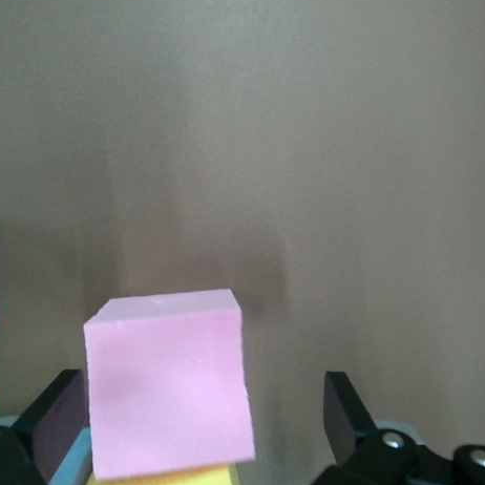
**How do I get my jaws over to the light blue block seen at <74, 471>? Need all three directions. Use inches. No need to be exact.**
About 2 inches to the left, 1 inch down and 0 inches forward.

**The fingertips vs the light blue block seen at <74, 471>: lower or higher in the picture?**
The fingertips are higher in the picture.

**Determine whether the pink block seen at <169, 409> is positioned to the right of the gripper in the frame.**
no

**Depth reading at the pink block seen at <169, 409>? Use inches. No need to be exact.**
Roughly 6 inches from the viewpoint.

